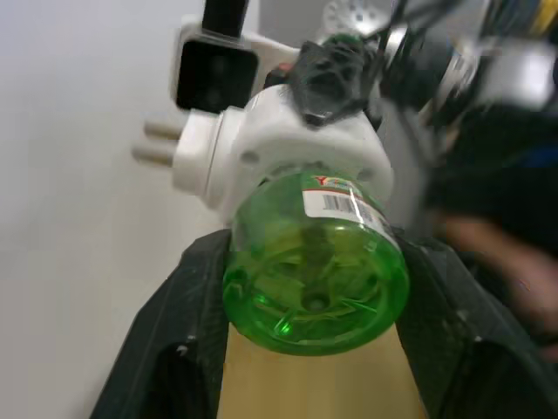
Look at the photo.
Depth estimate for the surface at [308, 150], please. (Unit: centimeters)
10 cm
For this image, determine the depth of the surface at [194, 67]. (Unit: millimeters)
180 mm
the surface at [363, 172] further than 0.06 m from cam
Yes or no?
yes
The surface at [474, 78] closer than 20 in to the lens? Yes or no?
yes
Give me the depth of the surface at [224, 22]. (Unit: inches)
7 in
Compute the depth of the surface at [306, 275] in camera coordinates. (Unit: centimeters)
8 cm
